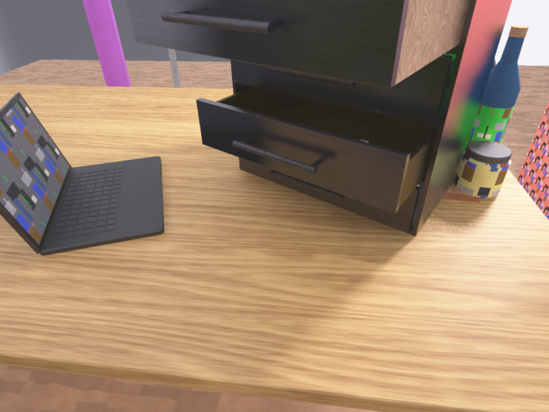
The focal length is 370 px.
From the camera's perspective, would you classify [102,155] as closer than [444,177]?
No

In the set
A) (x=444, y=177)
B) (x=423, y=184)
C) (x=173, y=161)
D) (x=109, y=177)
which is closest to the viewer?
(x=423, y=184)

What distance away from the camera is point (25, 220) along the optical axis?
63.0cm

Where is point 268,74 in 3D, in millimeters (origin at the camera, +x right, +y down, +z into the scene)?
(-11, -246, 686)

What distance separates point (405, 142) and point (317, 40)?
0.415m

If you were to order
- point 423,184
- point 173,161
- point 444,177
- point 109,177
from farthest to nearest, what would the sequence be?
point 173,161, point 109,177, point 444,177, point 423,184

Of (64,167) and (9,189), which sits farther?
(64,167)

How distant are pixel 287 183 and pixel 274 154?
0.687ft

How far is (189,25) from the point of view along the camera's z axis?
47.4 cm

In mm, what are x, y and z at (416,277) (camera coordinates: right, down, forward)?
(228, 114, 588)

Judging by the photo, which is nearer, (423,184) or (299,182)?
(423,184)

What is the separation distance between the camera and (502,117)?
783 millimetres

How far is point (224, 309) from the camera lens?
0.543 metres

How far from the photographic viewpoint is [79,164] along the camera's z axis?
929mm

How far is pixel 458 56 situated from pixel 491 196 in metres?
0.376

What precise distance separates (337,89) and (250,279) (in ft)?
1.131

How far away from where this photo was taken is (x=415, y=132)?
2.462 feet

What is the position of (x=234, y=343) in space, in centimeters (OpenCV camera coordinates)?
(-5.4, 18.6, 49.6)

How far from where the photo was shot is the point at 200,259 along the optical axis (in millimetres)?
633

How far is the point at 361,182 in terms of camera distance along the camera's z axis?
1.794 ft

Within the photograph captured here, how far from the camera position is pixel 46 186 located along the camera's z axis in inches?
29.09

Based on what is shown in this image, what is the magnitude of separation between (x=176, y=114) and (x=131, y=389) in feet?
3.262

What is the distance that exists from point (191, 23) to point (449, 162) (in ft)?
1.693
